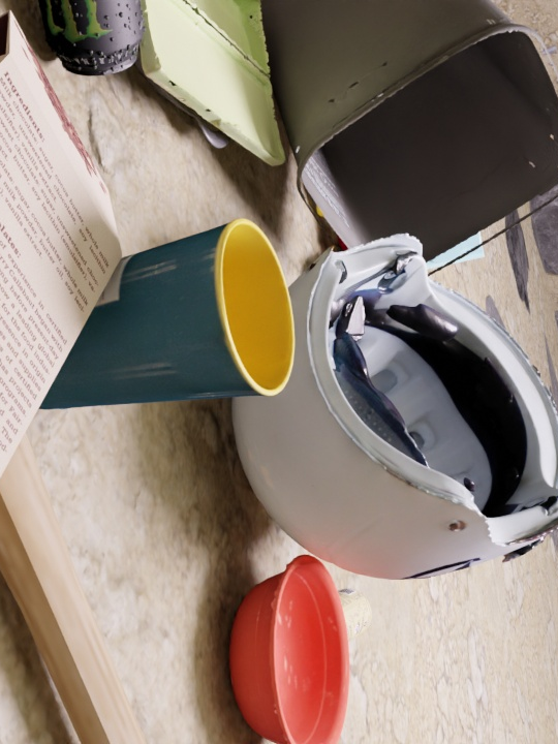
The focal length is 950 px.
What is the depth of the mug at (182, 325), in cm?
43.4
